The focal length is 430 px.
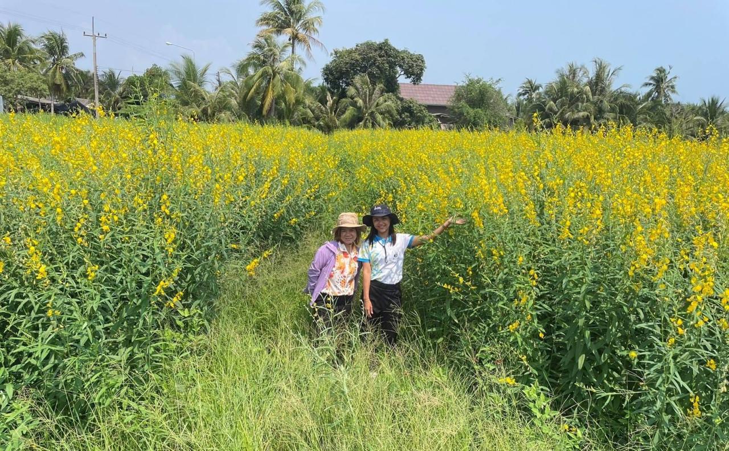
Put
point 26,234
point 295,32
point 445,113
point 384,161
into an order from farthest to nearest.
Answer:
point 445,113, point 295,32, point 384,161, point 26,234

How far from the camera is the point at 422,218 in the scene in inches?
145

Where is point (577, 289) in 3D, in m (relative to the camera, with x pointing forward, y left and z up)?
(2.24, -1.10, -0.33)

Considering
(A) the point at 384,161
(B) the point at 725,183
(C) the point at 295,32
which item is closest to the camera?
(B) the point at 725,183

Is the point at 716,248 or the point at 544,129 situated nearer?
the point at 716,248

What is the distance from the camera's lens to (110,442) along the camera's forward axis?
217 cm

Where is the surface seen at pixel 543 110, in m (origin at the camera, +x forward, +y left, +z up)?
(30.73, -12.65, 8.11)

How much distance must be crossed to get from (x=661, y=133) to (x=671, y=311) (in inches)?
181

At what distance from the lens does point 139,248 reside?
2494mm

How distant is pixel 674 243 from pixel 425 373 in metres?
1.59

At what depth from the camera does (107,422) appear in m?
2.28

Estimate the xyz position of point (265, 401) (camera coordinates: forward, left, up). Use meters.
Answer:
(2.40, 0.55, -0.97)

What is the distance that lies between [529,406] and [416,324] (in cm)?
119

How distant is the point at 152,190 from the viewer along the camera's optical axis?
292 cm

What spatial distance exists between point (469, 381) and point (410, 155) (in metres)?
4.24

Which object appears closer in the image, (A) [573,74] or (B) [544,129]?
(B) [544,129]

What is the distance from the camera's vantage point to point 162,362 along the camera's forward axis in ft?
8.48

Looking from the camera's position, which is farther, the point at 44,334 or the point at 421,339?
the point at 421,339

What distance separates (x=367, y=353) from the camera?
2.93 metres

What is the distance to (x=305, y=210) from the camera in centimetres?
561

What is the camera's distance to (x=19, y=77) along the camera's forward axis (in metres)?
24.3

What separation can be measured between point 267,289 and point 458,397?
7.25 feet

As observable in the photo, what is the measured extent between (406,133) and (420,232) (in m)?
8.41
